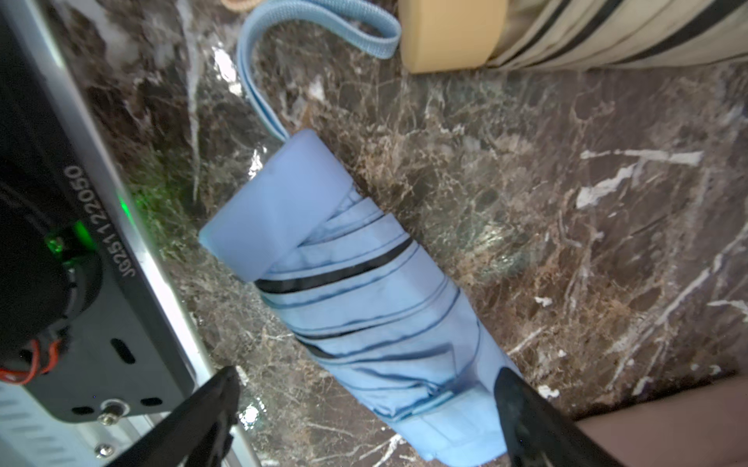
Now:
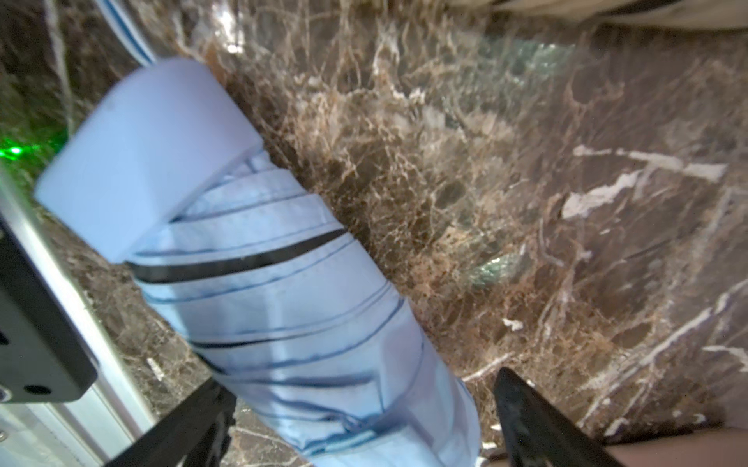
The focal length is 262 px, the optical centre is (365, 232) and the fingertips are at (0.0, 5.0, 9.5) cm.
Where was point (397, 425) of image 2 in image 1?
[470, 384]
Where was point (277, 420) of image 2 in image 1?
[374, 393]
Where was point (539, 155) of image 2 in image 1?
[554, 162]
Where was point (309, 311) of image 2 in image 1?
[399, 301]
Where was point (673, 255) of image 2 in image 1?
[670, 227]
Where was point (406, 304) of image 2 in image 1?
[462, 291]
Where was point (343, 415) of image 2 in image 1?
[426, 382]
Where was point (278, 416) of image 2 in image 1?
[375, 389]
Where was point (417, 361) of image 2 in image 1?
[477, 334]
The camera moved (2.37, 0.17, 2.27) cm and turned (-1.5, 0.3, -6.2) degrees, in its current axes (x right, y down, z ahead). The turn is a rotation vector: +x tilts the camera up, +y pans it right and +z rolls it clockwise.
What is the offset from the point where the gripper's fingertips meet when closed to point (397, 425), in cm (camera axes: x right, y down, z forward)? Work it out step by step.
Match in image 1: (470, 384)
Lens distortion: small
With the camera's turn undone = (470, 384) rotated by (1.5, -0.3, 6.2) degrees = (450, 385)
Disparity in x = 450 − 397 = 53 px
Pixels from centre = 450 − 365 = 85 px
Depth = (focal length × move right − pixels from centre × move ahead) ÷ disparity = (262 × 2.37 − 85 × 2.27) ÷ 53 = (620.94 − 192.95) ÷ 53 = 427.99 ÷ 53 = 8.1 cm
Right of the camera ≈ 1.0 cm
Down from the camera ≈ 5.6 cm
Offset = (right, down, depth) − fingertips = (1.0, 5.6, 8.1) − (0.0, 5.0, 9.5) = (1.0, 0.6, -1.4) cm
Would closing now pinch that exact spot? yes
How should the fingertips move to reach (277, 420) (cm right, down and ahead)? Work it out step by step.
Match in image 1: (374, 393)
Lens distortion: small
With the camera's turn undone = (374, 393) rotated by (1.5, -0.3, 6.2) degrees = (356, 384)
Disparity in x = 356 − 277 = 79 px
Pixels from centre = 356 − 365 = -9 px
Depth = (focal length × move right − pixels from centre × move ahead) ÷ disparity = (262 × 2.37 − (-9) × 2.27) ÷ 79 = (620.94 − (-20.43)) ÷ 79 = 641.37 ÷ 79 = 8.1 cm
Right of the camera ≈ -2.7 cm
Down from the camera ≈ 5.5 cm
Offset = (right, down, depth) − fingertips = (-2.7, 5.5, 8.1) − (0.0, 5.0, 9.5) = (-2.7, 0.5, -1.4) cm
Would closing now pinch that exact spot? maybe
